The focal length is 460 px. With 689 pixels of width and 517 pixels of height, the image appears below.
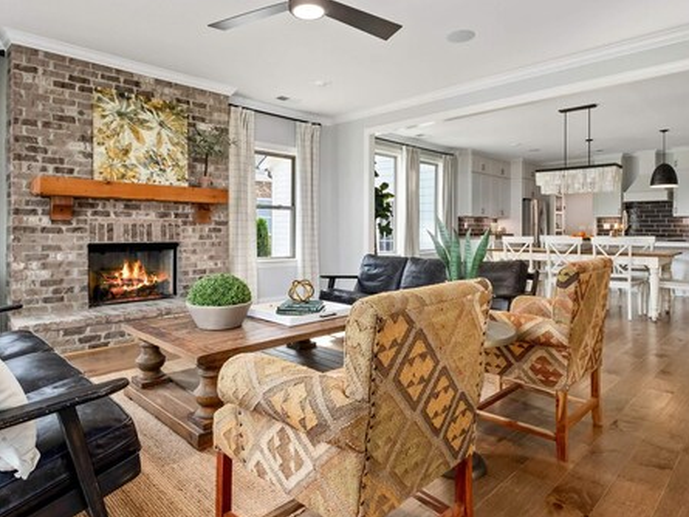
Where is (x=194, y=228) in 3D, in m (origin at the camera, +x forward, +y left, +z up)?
(5.15, 1.67, 0.34)

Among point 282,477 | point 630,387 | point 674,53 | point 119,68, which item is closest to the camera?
point 282,477

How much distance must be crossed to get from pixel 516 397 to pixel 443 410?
1907mm

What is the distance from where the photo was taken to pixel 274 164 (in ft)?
20.7

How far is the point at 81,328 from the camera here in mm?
4059

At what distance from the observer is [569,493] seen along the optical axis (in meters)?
1.91

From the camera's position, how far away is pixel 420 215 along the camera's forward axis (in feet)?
27.8

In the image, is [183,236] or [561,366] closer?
[561,366]

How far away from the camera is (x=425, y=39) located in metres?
3.95

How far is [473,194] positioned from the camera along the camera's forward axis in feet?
29.5

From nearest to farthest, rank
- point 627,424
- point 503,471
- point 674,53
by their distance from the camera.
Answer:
point 503,471 < point 627,424 < point 674,53

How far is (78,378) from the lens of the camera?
6.49ft

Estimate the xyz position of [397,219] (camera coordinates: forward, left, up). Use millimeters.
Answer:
(8017, -913, 686)

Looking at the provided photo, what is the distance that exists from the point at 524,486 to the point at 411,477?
3.09 feet

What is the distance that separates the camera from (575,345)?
85.8 inches

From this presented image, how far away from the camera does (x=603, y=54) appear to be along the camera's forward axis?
163 inches

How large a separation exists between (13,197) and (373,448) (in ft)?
13.6

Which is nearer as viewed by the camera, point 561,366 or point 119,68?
point 561,366

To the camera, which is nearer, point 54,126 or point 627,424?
point 627,424

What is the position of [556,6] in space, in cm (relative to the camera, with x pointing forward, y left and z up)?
(339, -156, 185)

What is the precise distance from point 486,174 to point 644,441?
7693 mm

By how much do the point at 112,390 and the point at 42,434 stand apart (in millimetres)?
306

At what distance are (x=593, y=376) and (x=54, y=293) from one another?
4.32 m
